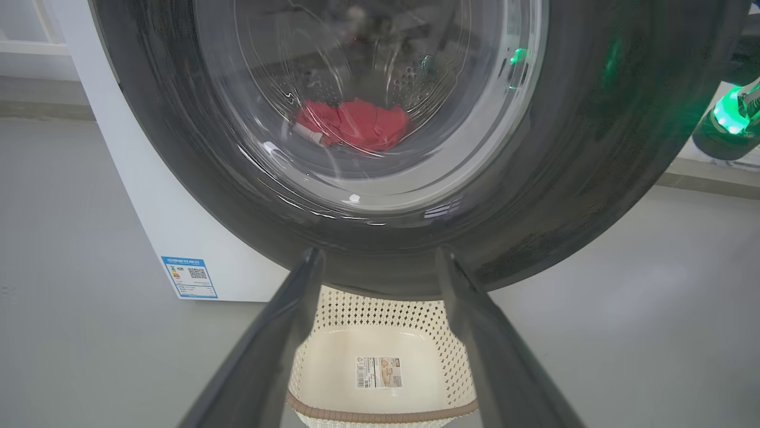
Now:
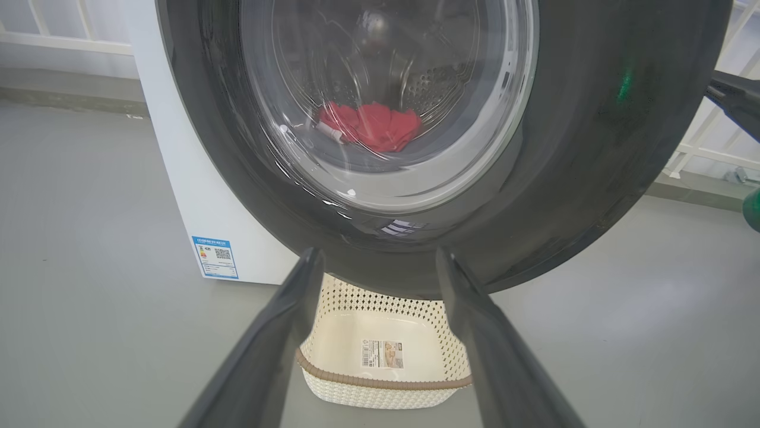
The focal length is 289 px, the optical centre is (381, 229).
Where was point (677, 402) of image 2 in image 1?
[687, 400]
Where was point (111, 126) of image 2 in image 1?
[78, 136]
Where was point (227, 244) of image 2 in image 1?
[201, 262]
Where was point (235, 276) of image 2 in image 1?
[214, 295]
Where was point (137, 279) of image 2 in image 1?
[106, 304]
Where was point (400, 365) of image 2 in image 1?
[398, 383]
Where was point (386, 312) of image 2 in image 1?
[381, 325]
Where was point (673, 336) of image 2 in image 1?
[677, 330]
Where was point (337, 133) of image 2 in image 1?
[317, 135]
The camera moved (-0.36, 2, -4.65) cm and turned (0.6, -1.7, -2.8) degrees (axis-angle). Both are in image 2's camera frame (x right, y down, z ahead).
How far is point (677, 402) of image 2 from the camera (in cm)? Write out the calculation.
Match in image 1: (687, 400)
Lens distortion: too large to triangulate
Estimated depth ≈ 57.7 cm
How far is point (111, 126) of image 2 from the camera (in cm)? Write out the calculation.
Match in image 1: (78, 136)
Lens distortion: too large to triangulate
Estimated depth ≈ 110.0 cm
